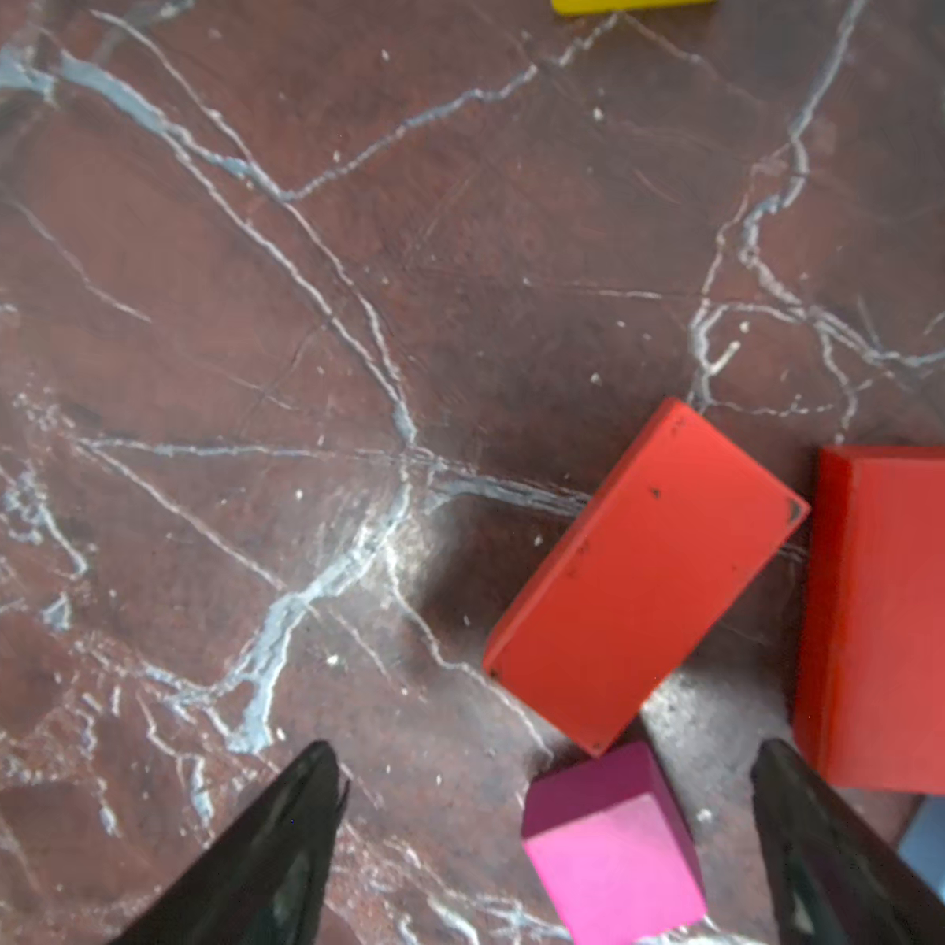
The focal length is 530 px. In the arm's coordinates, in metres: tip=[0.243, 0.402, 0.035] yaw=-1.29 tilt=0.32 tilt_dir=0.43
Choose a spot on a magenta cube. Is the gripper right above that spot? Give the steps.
Magenta cube: at (610, 848)
Going straight down, the gripper lands at: (547, 746)
Error right in the picture ~ 0.013 m
Error up in the picture ~ -0.024 m
Picture right, in the arm's axes = (cos(yaw), sin(yaw)) = (cos(-1.29), sin(-1.29)) = (0.277, -0.961)
Picture up, in the arm's axes = (-sin(yaw), cos(yaw)) = (0.961, 0.277)
Move = error right * picture right + error up * picture up = 0.013 * (0.277, -0.961) + (-0.024) * (0.961, 0.277) = (-0.019, -0.019) m
Target = tip + move = (0.243, 0.402) + (-0.019, -0.019) = (0.224, 0.383) m
Length of the move = sqrt((-0.019)**2 + (-0.019)**2) = 0.027 m
Lined up (within 0.02 m)? 0.027 >= 0.02, so no
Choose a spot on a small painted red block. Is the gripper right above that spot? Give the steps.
Small painted red block: at (689, 516)
Going straight down, the gripper lands at: (547, 746)
Error right in the picture ~ 0.024 m
Error up in the picture ~ 0.043 m
Picture right, in the arm's axes = (cos(yaw), sin(yaw)) = (cos(-1.29), sin(-1.29)) = (0.277, -0.961)
Picture up, in the arm's axes = (-sin(yaw), cos(yaw)) = (0.961, 0.277)
Move = error right * picture right + error up * picture up = 0.024 * (0.277, -0.961) + 0.043 * (0.961, 0.277) = (0.048, -0.011) m
Target = tip + move = (0.243, 0.402) + (0.048, -0.011) = (0.291, 0.391) m
Length of the move = sqrt(0.048**2 + (-0.011)**2) = 0.049 m
Lined up (within 0.02 m)? 0.049 >= 0.02, so no
